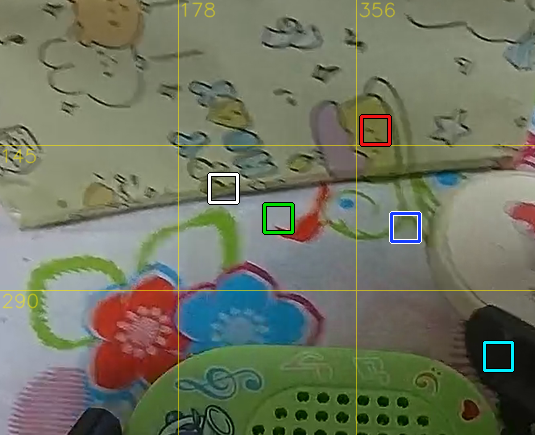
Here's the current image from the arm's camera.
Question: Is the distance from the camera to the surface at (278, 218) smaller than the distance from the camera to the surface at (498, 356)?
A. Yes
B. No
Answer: B.

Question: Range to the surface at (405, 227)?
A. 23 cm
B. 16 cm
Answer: B.

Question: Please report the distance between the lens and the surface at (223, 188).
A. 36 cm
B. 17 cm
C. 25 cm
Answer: B.

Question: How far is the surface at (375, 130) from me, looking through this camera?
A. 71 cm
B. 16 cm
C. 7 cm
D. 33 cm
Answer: B.

